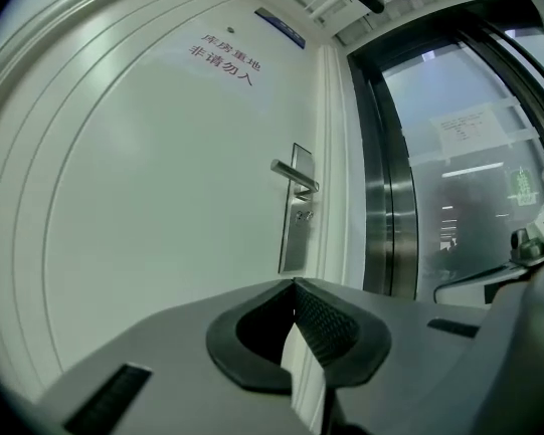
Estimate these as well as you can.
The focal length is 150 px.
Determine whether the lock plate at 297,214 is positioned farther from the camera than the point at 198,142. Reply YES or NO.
YES
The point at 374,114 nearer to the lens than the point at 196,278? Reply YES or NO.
NO
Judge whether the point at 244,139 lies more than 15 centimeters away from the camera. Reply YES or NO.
YES
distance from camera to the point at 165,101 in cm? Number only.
20.8
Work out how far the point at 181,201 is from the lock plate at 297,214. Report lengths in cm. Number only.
24.1
